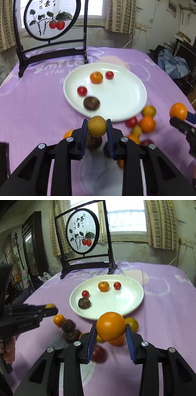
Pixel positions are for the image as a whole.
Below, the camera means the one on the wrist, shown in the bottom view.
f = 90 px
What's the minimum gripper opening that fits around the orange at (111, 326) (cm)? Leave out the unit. 3.5
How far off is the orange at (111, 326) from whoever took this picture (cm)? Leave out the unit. 10.0
